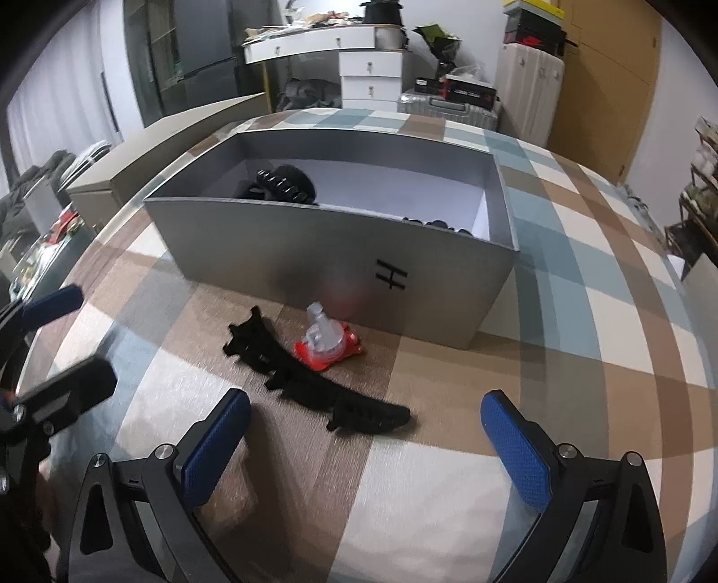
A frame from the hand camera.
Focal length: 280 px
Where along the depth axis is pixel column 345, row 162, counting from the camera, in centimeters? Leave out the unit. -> 17
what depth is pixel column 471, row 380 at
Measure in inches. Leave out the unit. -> 5
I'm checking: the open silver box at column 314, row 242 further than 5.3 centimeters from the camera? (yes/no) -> Yes
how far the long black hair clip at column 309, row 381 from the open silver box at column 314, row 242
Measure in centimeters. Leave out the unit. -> 6
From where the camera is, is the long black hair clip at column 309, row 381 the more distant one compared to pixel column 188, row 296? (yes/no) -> No
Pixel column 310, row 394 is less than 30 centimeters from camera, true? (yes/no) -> Yes
